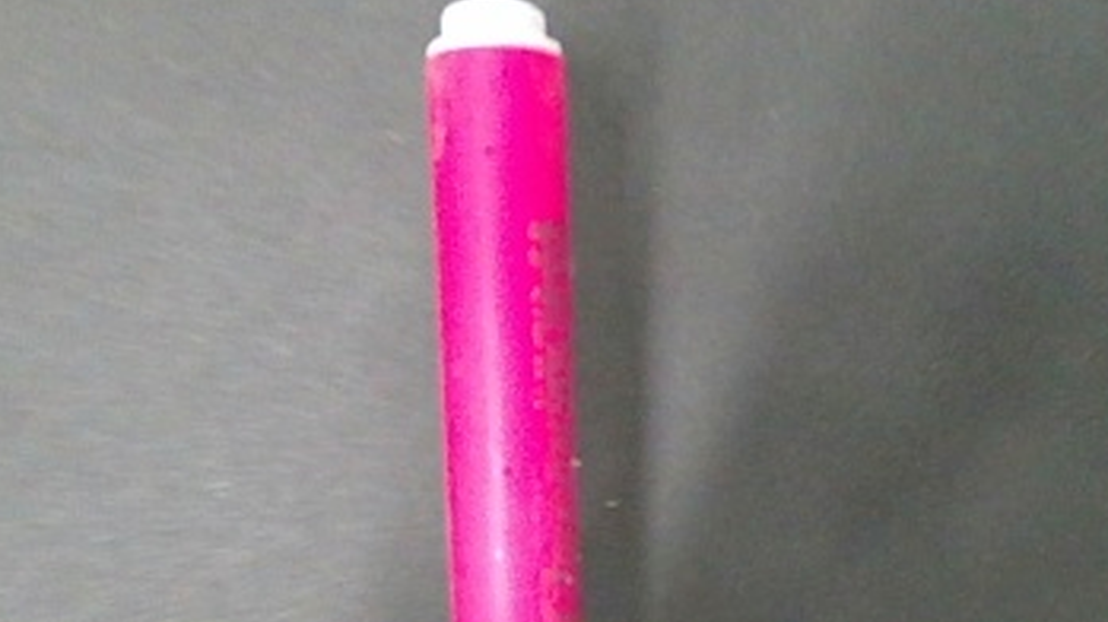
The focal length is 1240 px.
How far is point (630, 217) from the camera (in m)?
0.169
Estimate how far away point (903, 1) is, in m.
0.167
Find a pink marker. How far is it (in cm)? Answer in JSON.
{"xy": [493, 61], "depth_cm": 12.7}
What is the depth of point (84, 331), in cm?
16.8
